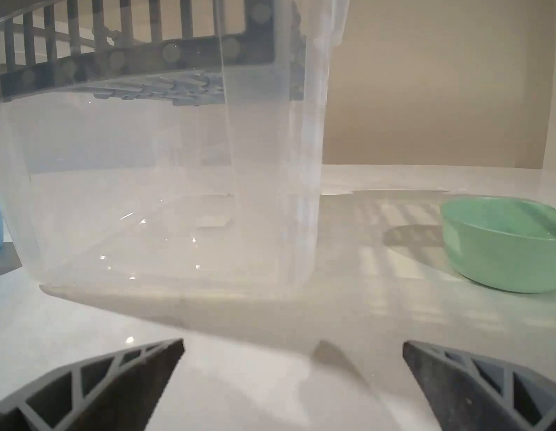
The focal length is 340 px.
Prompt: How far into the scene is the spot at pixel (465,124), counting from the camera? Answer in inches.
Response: I'd estimate 43 inches.

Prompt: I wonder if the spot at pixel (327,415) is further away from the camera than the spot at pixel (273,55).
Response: No.

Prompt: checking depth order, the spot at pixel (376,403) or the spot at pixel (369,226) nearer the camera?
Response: The spot at pixel (376,403), by the look of it.

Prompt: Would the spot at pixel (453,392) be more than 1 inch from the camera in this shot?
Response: Yes.

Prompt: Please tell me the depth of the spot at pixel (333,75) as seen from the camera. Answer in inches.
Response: It's about 43 inches away.

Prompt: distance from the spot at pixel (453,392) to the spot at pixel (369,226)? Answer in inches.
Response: Approximately 12 inches.

